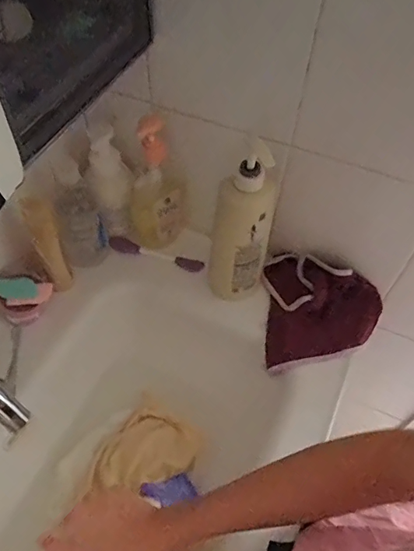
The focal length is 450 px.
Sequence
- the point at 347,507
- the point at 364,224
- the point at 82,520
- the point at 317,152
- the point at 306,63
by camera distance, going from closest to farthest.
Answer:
the point at 347,507, the point at 82,520, the point at 306,63, the point at 317,152, the point at 364,224

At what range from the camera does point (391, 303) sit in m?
0.738

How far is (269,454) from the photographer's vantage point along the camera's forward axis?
0.655 meters

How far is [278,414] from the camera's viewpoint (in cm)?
65.5

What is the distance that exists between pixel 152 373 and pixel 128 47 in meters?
0.468

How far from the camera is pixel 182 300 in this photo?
0.726 m

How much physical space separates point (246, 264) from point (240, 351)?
0.138 metres

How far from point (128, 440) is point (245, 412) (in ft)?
0.579

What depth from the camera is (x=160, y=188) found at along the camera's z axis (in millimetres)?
683

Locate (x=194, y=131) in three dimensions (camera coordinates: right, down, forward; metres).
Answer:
(-0.016, -0.192, 0.611)

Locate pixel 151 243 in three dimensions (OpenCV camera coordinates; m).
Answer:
(-0.090, -0.052, 0.735)

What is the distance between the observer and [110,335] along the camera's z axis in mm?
753

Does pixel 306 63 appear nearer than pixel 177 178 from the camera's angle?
Yes

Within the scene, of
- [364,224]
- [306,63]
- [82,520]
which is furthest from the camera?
[364,224]

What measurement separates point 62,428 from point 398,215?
1.838ft

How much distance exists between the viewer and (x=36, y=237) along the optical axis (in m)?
0.624

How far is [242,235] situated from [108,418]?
366 millimetres

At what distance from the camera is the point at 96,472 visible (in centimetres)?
63.6

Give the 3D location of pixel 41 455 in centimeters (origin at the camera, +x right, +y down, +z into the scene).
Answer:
(-23.3, 25.4, 63.3)

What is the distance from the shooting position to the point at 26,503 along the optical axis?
0.602m

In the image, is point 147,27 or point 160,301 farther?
point 160,301

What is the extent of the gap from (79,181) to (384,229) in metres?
0.426
